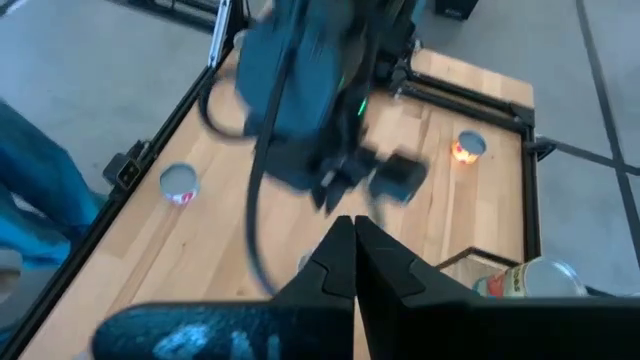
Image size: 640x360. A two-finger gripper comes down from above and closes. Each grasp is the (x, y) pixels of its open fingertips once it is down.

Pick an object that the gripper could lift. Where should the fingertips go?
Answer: [[157, 195], [203, 176]]

